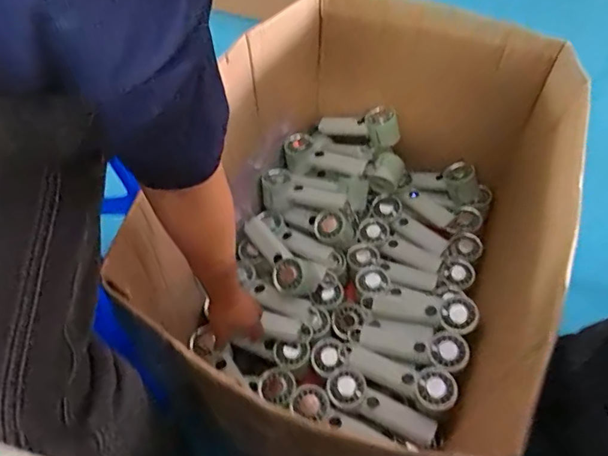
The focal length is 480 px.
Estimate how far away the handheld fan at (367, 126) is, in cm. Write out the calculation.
Edge pixels: (317, 130), (397, 116)
Actual size ≈ 17.8 cm
Size in the image = √((397 - 317)² + (130 - 116)²) = 81 px
Distance from the camera = focal length × actual size / size in the image = 480 × 17.8 / 81 = 105.5 cm
